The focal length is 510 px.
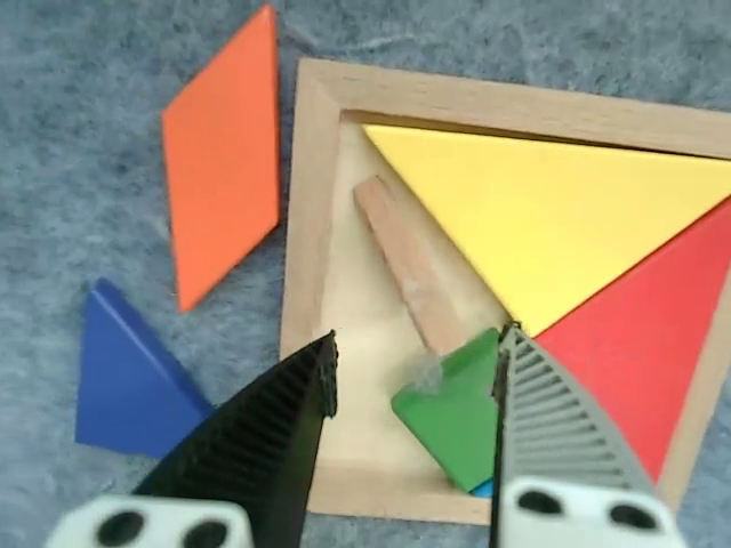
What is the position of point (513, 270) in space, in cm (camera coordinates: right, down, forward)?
(3.7, -0.1, 12.7)

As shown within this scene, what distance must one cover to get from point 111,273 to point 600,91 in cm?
13.1

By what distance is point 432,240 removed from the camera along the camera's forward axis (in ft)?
0.43

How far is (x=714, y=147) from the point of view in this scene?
0.12 meters

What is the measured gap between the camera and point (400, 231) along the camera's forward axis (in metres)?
0.13

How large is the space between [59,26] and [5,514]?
141 millimetres

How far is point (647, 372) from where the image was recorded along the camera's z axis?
0.14m

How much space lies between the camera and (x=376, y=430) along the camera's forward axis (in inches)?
5.86

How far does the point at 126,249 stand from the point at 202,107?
4.4 cm

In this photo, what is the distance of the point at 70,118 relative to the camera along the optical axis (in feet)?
0.41

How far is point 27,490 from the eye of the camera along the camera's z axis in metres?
0.15

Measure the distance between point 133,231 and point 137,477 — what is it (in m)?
0.07

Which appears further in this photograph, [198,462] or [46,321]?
[46,321]

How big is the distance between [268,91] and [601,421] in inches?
3.72

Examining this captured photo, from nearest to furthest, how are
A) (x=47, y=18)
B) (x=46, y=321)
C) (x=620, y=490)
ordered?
(x=620, y=490) < (x=47, y=18) < (x=46, y=321)

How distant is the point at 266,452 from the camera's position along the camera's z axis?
0.09 metres

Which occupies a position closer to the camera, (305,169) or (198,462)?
(198,462)

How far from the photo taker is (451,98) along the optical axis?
0.382 ft

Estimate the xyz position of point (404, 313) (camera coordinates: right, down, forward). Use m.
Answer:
(0.011, 0.010, 0.139)

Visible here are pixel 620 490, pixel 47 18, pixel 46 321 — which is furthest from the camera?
pixel 46 321

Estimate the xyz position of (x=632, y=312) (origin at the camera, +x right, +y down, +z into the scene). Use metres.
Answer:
(0.068, 0.009, 0.132)

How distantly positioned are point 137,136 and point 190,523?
92 millimetres

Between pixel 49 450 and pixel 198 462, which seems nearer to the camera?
pixel 198 462
